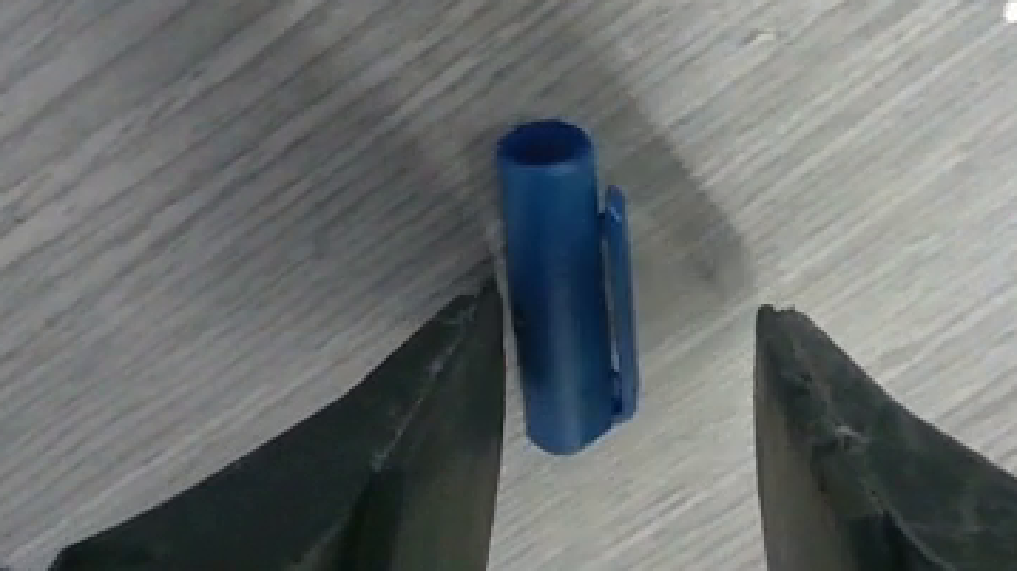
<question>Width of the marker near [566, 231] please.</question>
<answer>1.5 centimetres</answer>
